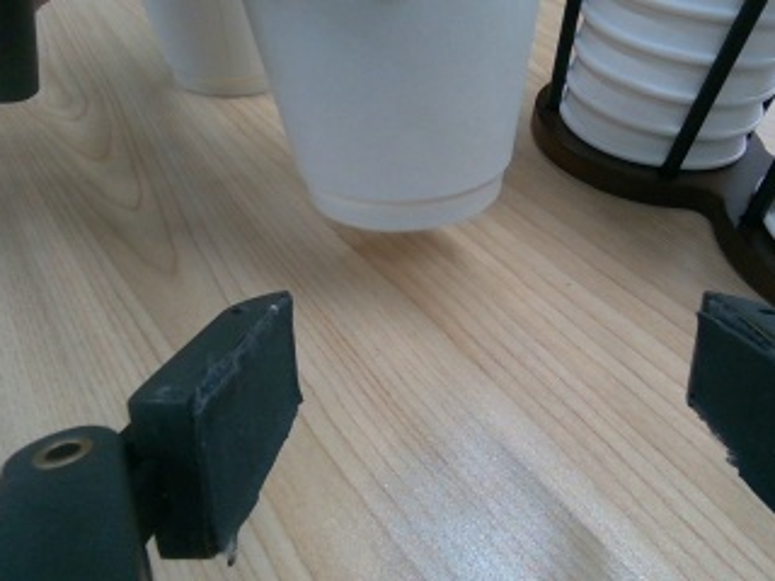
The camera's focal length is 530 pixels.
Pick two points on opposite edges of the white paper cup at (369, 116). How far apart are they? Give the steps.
Actual size: about 6.3 cm
Edges: (282, 116), (517, 116)
Size in the image = 517 - 282 = 235 px
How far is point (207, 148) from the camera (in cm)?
22.2
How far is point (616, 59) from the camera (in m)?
0.20
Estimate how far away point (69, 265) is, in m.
0.17
